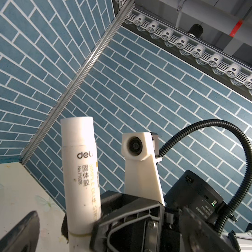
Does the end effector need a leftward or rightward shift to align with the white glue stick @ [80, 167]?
left
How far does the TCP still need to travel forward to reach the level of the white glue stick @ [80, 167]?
0.021 m.
